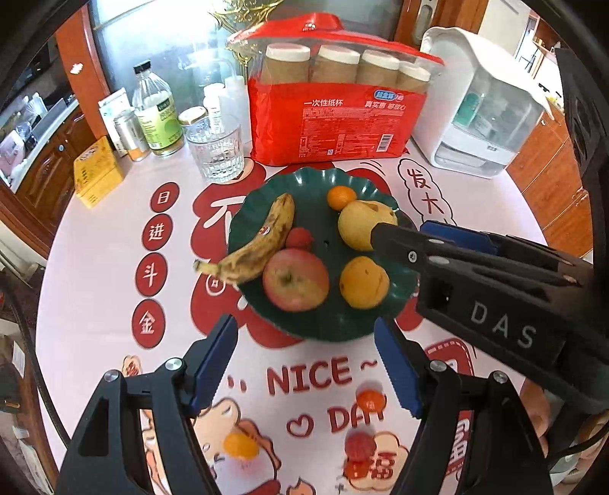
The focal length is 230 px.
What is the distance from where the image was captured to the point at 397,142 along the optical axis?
35.6 centimetres

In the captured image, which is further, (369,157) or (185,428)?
(369,157)

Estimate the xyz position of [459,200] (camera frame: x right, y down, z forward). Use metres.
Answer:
(0.299, -0.109, 0.366)

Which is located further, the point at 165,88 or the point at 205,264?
the point at 165,88

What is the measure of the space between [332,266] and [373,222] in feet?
0.24

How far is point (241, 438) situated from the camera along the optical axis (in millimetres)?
177

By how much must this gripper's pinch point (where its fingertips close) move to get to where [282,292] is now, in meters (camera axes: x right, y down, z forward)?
(-0.018, -0.003, 0.086)

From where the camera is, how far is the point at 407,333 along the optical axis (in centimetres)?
25.6

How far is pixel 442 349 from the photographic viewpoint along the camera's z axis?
0.813ft

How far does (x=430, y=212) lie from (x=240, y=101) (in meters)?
0.35

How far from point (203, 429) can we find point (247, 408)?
0.199 ft

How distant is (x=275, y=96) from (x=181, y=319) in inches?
11.48

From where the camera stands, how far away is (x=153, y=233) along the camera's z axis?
29.2 centimetres

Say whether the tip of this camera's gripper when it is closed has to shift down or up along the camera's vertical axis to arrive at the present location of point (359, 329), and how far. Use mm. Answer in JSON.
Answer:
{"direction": "down", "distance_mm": 41}

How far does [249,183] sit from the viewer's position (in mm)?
341

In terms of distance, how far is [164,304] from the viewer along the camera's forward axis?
25.0 centimetres

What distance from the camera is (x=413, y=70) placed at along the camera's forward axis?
0.24 m

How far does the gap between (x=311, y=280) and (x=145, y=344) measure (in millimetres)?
218

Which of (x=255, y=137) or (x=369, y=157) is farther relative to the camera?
(x=369, y=157)

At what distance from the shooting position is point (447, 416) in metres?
0.05

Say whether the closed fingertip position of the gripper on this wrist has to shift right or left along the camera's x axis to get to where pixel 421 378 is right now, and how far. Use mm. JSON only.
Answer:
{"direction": "right", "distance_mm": 44}

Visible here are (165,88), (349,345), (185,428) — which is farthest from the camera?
(165,88)

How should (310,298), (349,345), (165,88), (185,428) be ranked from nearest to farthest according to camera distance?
(185,428), (310,298), (349,345), (165,88)

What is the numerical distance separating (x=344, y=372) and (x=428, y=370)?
18.2 cm

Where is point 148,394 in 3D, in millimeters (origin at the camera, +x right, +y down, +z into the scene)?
(-57, 50, 61)

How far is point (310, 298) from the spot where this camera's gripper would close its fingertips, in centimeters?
8.6

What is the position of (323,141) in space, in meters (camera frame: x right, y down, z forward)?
(0.030, -0.175, 0.320)
